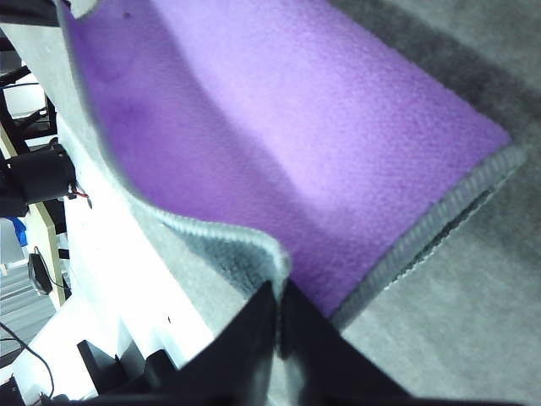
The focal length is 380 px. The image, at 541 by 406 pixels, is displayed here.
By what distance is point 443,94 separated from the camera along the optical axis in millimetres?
121

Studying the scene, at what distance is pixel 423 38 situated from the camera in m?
0.120

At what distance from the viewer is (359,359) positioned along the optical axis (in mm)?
78

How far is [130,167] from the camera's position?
7.08 inches

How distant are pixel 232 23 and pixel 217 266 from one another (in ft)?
0.345

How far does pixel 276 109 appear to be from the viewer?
15.5cm

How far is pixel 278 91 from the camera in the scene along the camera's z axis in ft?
0.507

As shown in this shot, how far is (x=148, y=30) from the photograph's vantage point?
7.71 inches

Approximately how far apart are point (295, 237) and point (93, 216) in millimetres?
416

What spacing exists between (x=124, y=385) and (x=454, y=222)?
539 mm

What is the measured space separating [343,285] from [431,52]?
77 millimetres

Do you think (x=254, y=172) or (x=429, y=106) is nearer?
(x=429, y=106)

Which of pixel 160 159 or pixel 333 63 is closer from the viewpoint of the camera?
pixel 333 63

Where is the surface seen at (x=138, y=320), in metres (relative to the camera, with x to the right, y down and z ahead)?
(-0.171, 0.146, 0.472)

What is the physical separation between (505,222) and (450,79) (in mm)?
47

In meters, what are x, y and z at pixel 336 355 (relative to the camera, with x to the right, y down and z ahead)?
(0.012, 0.032, 0.079)

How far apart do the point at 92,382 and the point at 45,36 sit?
0.448 meters

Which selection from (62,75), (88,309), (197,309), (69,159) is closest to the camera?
(197,309)

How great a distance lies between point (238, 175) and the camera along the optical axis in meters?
0.158

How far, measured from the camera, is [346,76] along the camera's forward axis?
13.8cm

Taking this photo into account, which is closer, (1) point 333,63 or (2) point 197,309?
(1) point 333,63

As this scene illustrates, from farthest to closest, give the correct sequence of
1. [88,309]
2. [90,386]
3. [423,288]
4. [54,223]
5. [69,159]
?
[54,223] → [88,309] → [90,386] → [69,159] → [423,288]

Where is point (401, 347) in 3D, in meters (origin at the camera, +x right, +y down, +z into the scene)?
(0.053, 0.062, 0.164)
